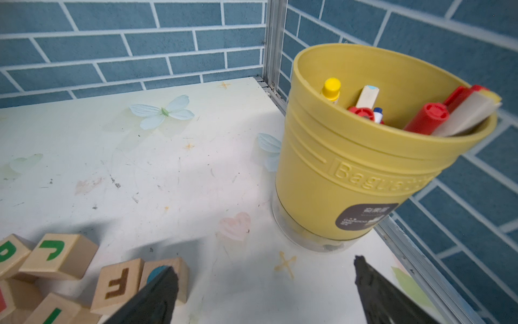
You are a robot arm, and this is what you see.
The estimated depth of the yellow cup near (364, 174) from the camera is 10.0 centimetres.
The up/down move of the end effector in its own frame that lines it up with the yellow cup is 3.9 centimetres up.
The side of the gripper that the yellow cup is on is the right.
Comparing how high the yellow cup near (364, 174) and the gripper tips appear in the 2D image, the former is higher.
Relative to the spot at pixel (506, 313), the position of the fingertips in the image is higher.
